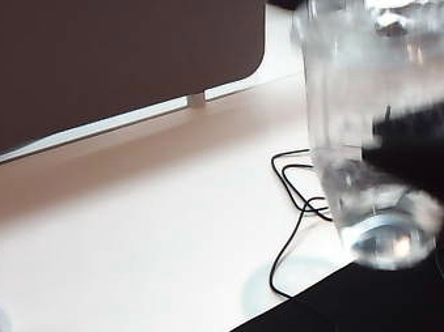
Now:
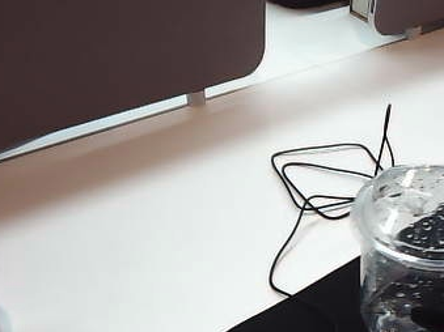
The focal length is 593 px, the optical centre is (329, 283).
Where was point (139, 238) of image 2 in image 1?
[139, 240]
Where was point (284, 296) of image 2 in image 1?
[285, 297]
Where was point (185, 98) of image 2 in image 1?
[185, 100]
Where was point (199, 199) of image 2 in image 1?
[199, 200]
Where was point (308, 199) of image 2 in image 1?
[308, 201]
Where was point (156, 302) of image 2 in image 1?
[156, 304]
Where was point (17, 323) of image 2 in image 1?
[18, 325]
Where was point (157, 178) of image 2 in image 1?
[158, 180]
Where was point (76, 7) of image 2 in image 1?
[76, 9]
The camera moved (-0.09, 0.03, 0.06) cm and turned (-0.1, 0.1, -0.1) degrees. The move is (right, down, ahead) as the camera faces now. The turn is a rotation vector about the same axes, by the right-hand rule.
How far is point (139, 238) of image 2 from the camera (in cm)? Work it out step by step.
Match in image 1: (139, 240)
Lens distortion: small
With the camera's turn undone = (139, 240) rotated by (0.1, -0.1, 0.1) degrees = (138, 239)
Disparity in x = 138 - 139 = -1 px, too small to triangulate
Depth ≈ 57.1 cm
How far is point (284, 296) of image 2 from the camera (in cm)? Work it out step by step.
Match in image 1: (285, 297)
Lens distortion: small
With the camera's turn undone = (285, 297) rotated by (0.1, -0.1, 0.1) degrees = (284, 296)
Disparity in x = 284 - 284 = 0 px, too small to triangulate
Depth ≈ 53.3 cm
